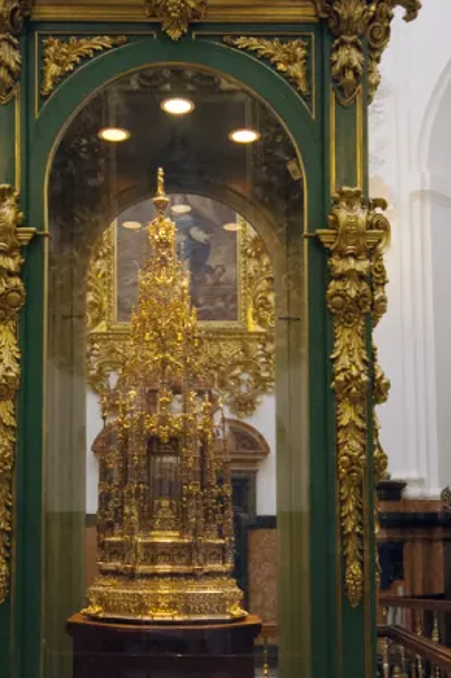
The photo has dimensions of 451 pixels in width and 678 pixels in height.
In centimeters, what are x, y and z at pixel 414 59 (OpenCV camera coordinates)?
(209, -309, 1182)

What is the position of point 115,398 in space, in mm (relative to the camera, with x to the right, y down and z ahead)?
(-622, 339, 5745)

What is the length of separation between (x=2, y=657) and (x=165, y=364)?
6.41 feet

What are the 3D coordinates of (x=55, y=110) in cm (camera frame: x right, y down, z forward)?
(-80, -107, 487)

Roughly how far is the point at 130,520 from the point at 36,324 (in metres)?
1.37

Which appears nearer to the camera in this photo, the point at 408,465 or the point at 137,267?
the point at 137,267

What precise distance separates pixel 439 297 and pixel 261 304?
19.3 ft

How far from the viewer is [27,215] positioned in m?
4.75

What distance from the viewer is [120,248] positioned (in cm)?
600

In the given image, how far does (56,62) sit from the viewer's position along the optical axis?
4.91 meters

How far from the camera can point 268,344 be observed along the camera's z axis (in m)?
6.64

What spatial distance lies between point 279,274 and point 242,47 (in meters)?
1.25

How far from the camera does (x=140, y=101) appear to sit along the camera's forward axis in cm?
522

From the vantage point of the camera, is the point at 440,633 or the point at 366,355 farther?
the point at 440,633

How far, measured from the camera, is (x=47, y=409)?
481 cm

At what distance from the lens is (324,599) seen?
465 centimetres

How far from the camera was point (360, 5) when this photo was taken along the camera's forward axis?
4914mm

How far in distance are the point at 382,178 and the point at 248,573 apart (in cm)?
463

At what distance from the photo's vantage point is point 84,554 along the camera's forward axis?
5.51 metres

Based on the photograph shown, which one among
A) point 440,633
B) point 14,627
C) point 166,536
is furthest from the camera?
point 440,633

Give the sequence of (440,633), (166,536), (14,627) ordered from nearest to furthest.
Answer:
1. (14,627)
2. (166,536)
3. (440,633)

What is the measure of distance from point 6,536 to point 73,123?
199 centimetres
